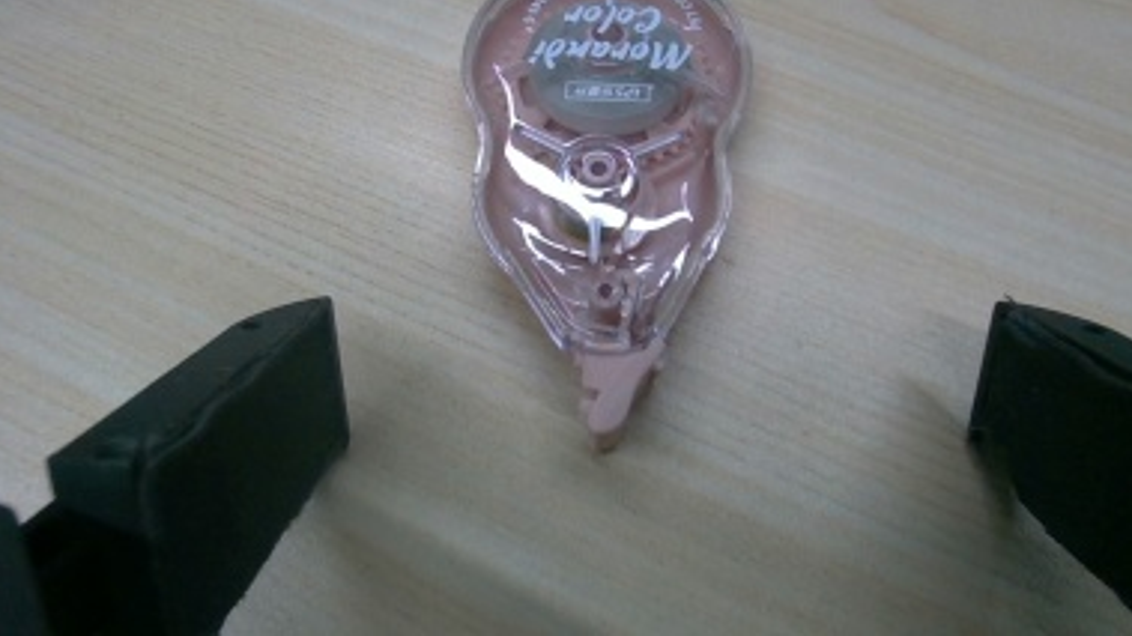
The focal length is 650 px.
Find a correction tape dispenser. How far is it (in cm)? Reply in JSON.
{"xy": [607, 52], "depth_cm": 11.3}
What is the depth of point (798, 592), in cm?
9.0
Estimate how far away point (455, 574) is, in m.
0.091
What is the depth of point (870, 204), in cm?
11.8
